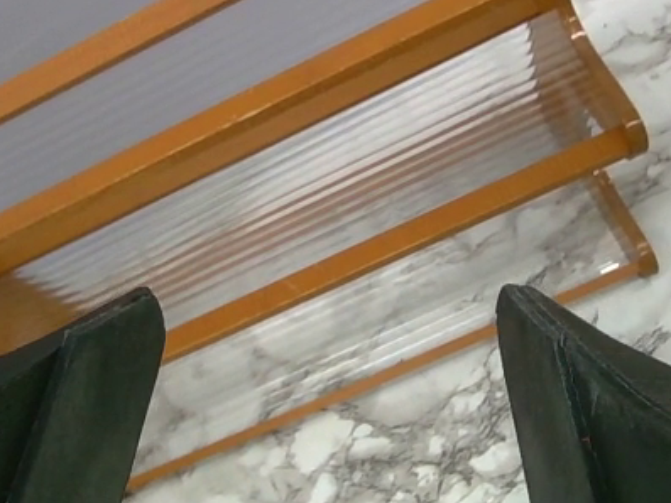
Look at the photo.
**Give me the depth of point (634, 389). Use centimetres. Reply in plain English.**
In this image, the depth of point (634, 389) is roughly 8.6 cm.

**Tell me how far into the scene point (345, 59) sits, measured from the camera. Use centimetres. Reply in plain English.**
Seen from the camera, point (345, 59) lies at a depth of 32.0 cm.

**Depth estimate for point (572, 441), please. Use centimetres. Reply in plain English.**
In this image, the depth of point (572, 441) is roughly 10.1 cm.

**What's the z-distance of point (97, 120) from the camera? Use centimetres. Reply in plain English.**
Looking through the camera, point (97, 120) is about 39.8 cm away.

